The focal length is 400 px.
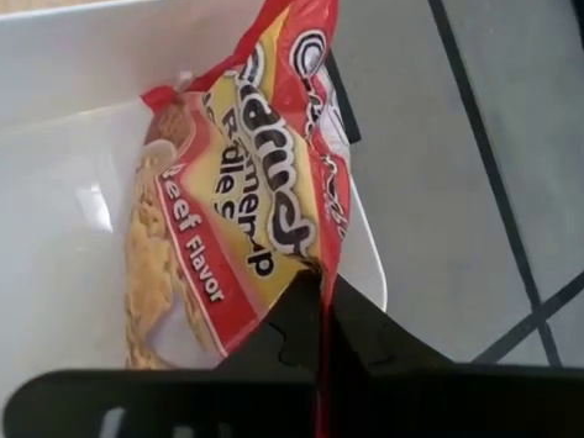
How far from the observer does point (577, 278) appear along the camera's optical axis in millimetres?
1721

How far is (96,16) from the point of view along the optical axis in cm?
12.1

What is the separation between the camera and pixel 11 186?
166mm

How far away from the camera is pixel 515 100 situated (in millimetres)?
1613

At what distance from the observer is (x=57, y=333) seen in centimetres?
17.0

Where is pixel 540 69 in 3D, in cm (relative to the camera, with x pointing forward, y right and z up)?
(170.5, 103.8, 62.7)

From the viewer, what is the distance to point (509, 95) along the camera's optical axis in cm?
159.9

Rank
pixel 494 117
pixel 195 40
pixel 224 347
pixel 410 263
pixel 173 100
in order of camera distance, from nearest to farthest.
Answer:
1. pixel 224 347
2. pixel 195 40
3. pixel 173 100
4. pixel 410 263
5. pixel 494 117

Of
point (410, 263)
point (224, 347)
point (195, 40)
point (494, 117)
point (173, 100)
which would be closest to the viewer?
point (224, 347)

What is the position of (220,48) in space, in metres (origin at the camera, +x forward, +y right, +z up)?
(0.169, -0.031, 0.073)

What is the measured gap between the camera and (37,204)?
0.17 m

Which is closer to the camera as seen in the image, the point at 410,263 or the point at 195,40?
the point at 195,40

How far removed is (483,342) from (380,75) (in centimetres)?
99.4

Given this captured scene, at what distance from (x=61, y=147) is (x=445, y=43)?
1557 mm

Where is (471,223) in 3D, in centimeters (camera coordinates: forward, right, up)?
(144.7, 63.8, -1.8)

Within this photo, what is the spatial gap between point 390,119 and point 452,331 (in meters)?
0.74

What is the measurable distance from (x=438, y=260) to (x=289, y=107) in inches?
53.18

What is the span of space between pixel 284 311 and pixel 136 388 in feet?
0.15

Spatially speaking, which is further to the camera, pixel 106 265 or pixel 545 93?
pixel 545 93

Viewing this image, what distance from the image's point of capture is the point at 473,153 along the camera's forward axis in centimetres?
148.1

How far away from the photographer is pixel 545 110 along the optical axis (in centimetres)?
170.0

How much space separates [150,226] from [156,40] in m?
0.07

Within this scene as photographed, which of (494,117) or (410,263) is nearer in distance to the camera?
(410,263)
